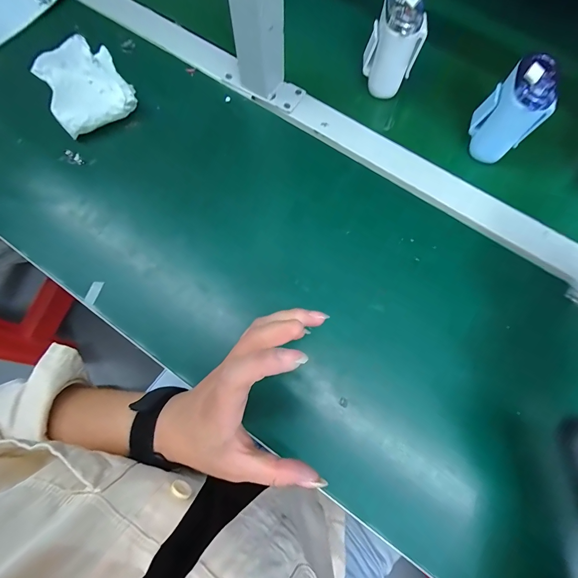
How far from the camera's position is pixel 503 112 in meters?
0.310

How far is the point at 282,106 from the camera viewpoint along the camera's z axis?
1.199 ft

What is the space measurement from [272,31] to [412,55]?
157 millimetres

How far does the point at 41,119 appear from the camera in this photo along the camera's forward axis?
1.335ft

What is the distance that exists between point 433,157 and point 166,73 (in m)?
0.343

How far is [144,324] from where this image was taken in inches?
11.73

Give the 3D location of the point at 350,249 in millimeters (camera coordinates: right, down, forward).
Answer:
(64, -40, 323)

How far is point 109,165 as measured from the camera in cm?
33.8

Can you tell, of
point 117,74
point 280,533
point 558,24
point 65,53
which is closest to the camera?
point 280,533

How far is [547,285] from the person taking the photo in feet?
0.978

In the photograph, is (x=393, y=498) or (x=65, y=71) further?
(x=65, y=71)

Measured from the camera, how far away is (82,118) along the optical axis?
336 millimetres

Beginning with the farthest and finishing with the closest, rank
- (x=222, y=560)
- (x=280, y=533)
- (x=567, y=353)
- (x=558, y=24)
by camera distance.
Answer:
(x=558, y=24) → (x=567, y=353) → (x=280, y=533) → (x=222, y=560)

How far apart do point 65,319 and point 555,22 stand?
134.0 centimetres

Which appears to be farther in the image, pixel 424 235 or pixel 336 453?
pixel 424 235

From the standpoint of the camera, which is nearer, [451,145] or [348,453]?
[348,453]

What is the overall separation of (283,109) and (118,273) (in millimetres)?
261

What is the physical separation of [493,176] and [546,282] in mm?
154

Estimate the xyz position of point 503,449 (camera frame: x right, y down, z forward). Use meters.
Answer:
(0.191, 0.143, 0.276)

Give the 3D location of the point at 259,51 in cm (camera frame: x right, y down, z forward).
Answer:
(-3.0, -23.9, 31.3)

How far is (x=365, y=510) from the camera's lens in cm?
25.2

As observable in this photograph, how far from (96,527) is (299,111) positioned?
416 millimetres

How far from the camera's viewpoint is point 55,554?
0.540ft
